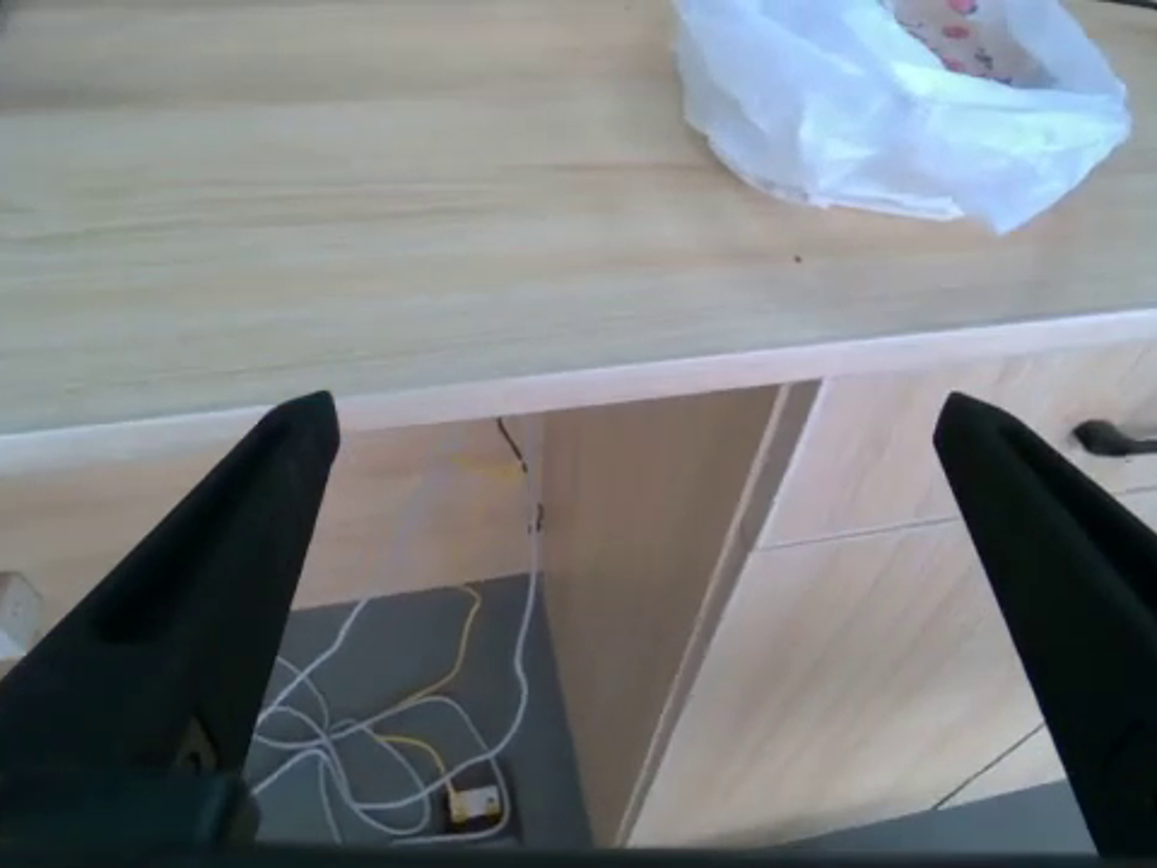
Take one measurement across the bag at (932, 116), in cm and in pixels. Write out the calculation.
True span ≈ 18.7 cm
Edges: (688, 116), (1129, 116)
Span in pixels = 1129 - 688 = 441 px
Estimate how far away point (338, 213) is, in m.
0.339
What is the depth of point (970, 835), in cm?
103.9
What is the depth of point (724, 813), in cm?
83.1
